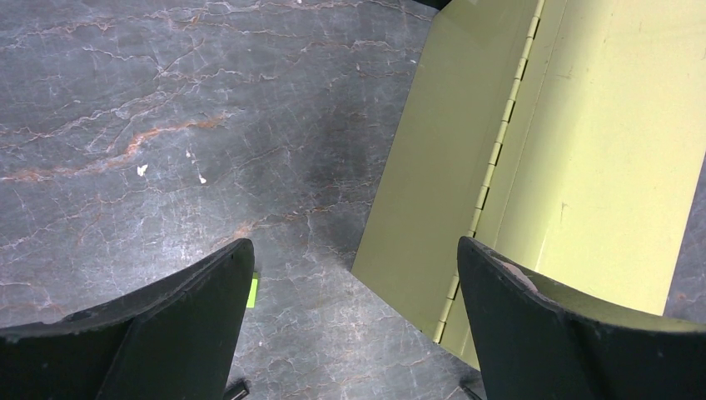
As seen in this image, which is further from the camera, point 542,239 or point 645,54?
point 645,54

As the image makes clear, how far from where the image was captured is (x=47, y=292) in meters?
0.282

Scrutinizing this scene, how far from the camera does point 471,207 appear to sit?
196 mm

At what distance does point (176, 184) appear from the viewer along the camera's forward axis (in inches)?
12.06

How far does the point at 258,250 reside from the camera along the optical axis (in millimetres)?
327

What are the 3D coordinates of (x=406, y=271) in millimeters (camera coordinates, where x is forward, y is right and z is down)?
(245, 33, 48)

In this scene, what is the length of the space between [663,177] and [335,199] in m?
0.244

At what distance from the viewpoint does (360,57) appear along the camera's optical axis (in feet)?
1.145

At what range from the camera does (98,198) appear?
29.0cm

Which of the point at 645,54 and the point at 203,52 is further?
the point at 203,52

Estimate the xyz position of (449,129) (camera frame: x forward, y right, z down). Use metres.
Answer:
(0.255, 0.064, -0.051)

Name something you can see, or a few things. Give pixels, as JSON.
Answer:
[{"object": "small green cube", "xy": [251, 291]}]

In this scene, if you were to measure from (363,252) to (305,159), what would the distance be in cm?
10.2

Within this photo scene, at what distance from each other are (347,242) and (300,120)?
0.408ft

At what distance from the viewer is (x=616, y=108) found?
7.31 inches

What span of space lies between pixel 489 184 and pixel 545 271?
51 millimetres

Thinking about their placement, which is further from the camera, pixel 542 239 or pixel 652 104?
pixel 652 104

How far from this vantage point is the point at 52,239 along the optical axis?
282 millimetres
